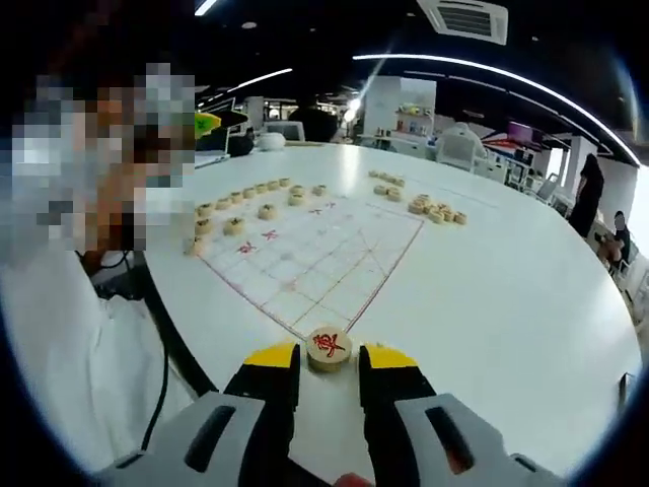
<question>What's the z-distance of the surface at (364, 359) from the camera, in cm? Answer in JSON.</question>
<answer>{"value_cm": 10}</answer>
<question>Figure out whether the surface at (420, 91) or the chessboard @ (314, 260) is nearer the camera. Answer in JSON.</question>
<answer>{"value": "chessboard @ (314, 260)"}</answer>
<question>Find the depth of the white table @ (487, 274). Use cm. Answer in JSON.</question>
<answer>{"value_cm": 20}</answer>
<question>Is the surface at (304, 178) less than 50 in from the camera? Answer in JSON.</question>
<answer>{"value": true}</answer>
